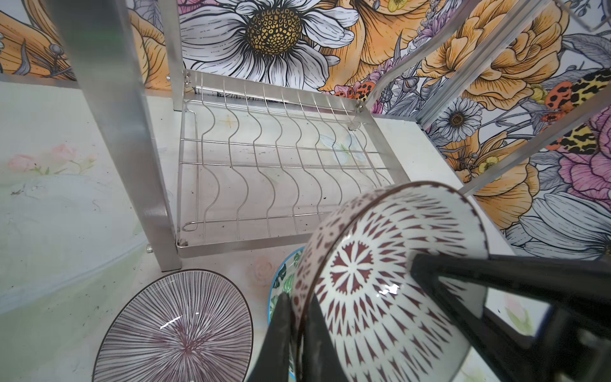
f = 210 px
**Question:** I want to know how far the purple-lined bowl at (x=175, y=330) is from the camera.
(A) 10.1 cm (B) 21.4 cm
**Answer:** (B)

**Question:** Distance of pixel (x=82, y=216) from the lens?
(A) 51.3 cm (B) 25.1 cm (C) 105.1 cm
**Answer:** (B)

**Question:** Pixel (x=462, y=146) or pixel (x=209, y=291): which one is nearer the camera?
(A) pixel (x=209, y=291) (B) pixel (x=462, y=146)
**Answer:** (A)

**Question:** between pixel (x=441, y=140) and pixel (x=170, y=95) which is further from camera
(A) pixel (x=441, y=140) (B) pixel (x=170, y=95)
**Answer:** (A)

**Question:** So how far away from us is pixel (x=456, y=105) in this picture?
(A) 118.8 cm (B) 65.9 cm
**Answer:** (B)

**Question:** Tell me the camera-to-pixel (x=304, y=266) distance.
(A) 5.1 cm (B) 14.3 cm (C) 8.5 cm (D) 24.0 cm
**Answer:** (C)

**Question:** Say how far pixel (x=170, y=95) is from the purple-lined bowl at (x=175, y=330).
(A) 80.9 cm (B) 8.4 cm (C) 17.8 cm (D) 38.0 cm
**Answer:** (D)

